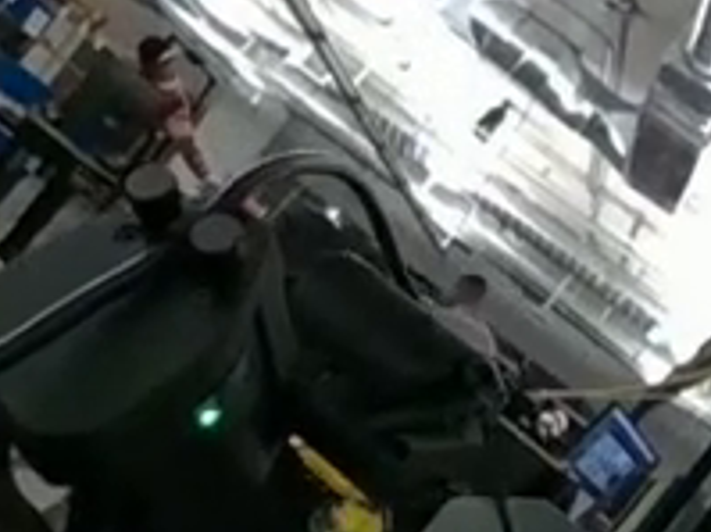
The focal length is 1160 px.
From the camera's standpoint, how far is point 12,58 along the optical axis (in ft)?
18.744

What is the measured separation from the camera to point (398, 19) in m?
5.761

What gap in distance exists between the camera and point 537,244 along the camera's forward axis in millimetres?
5634

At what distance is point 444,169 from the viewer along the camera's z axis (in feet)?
18.923

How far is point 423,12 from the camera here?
5751mm
